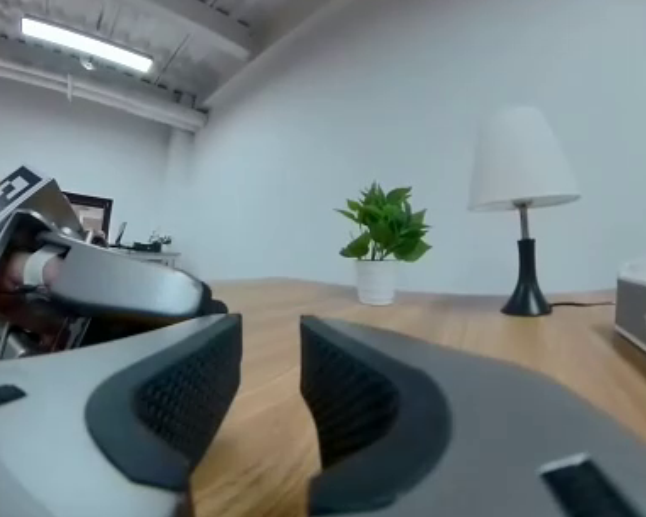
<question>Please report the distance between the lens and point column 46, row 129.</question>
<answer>Point column 46, row 129 lies at roughly 1.75 meters from the camera.</answer>
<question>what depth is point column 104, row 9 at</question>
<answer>Relative to the camera, point column 104, row 9 sits at a depth of 0.89 meters.</answer>
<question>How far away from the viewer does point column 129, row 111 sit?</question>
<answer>The z-distance from the camera to point column 129, row 111 is 2.13 meters.</answer>
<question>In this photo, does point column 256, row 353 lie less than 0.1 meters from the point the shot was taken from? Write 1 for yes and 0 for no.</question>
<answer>0</answer>
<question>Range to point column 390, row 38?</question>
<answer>The distance between the lens and point column 390, row 38 is 1.19 meters.</answer>
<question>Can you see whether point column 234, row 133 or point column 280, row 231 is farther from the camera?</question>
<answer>Measured from the camera, the farther of point column 234, row 133 and point column 280, row 231 is point column 234, row 133.</answer>
